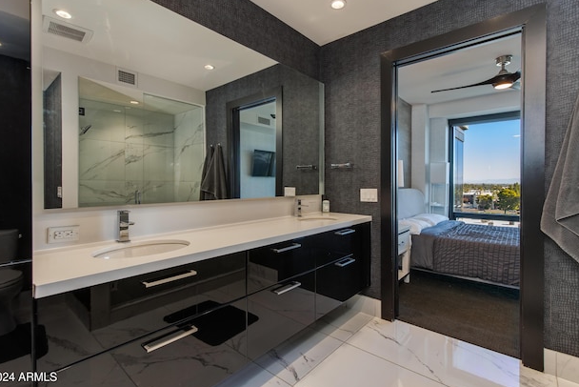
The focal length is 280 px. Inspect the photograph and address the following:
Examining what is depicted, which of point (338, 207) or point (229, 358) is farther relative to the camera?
point (338, 207)

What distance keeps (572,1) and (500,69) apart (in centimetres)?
161

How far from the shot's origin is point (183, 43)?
5.92ft

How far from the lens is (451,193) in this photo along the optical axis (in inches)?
168

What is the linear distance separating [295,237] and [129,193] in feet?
3.30

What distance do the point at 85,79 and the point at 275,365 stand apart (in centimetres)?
197

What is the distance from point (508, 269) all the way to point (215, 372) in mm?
2917

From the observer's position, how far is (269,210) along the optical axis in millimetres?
2466

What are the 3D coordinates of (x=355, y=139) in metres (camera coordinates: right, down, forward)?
(0.62, -0.50, 2.60)

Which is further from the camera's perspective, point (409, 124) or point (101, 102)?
point (409, 124)

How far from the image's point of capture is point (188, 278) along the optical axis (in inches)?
49.7

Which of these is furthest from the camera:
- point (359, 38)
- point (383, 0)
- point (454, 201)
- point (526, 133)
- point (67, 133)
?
point (454, 201)

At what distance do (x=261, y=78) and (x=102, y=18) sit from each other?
1.12m

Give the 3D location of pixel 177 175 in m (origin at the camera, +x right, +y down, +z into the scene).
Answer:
(-0.71, -0.11, 1.79)

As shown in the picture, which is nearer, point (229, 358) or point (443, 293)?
point (229, 358)

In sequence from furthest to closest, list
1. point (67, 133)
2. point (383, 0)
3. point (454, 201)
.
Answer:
point (454, 201) > point (383, 0) > point (67, 133)

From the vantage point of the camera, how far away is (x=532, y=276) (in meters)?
1.76

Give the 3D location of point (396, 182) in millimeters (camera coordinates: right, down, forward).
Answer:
(935, -96, 2426)

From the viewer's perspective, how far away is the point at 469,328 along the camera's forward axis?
2261 millimetres

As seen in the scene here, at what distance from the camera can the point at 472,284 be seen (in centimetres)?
318

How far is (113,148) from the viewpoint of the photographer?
1542 mm

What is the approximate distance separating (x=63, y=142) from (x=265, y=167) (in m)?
1.35

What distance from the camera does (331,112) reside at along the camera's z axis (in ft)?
9.08
